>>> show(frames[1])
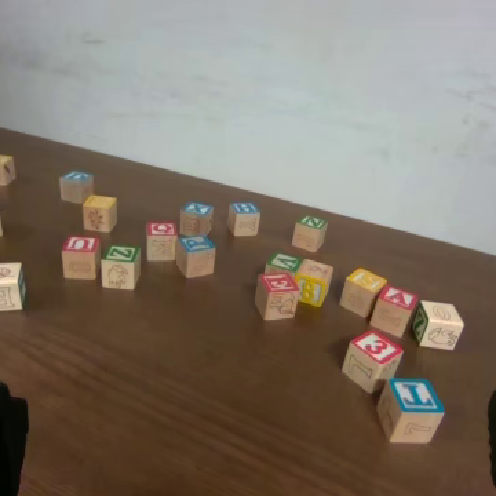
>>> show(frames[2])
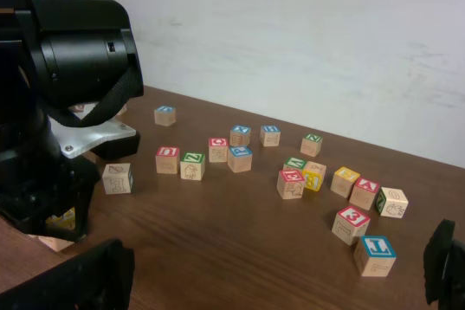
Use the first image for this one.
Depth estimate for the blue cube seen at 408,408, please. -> ~28.7 centimeters
